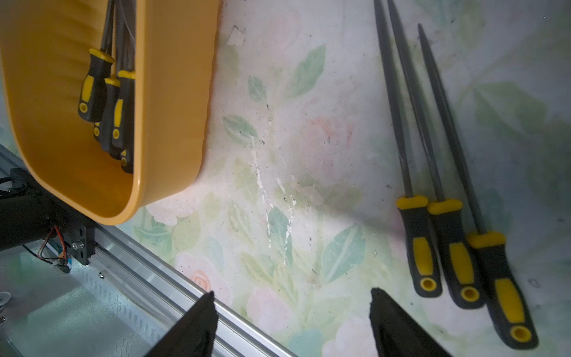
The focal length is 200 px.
(1) Measured only along the gripper's pointing direction, how far away from the fingertips is the aluminium rail at (154, 278)?
Solution: Around 10.7 centimeters to go.
(2) how far left-right is the aluminium rail at (154, 278) relative to the hand
Solution: About 16.3 centimeters to the left, I think.
